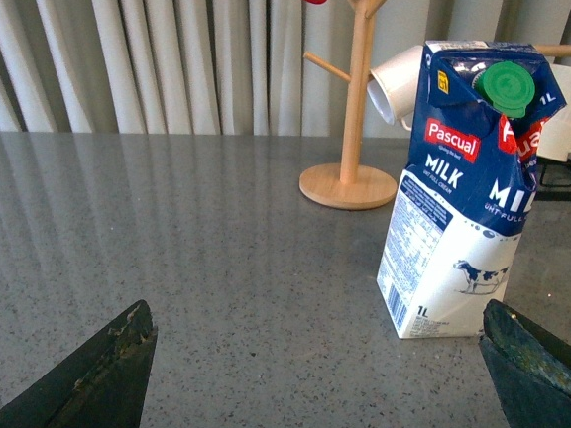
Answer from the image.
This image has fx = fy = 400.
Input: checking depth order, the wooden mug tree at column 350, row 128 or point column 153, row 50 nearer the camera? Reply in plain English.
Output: The wooden mug tree at column 350, row 128, I think.
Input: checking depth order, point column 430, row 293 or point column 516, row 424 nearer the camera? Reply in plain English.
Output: Point column 516, row 424, I think.
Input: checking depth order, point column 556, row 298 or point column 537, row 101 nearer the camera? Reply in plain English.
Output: Point column 537, row 101, I think.
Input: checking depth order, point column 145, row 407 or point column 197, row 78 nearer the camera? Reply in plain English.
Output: Point column 145, row 407, I think.
